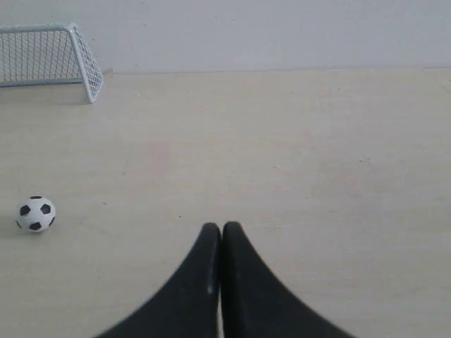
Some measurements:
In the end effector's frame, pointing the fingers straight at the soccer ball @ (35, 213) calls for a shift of 17.5 cm left and 9.5 cm down.
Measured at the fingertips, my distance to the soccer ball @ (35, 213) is 27.6 cm.
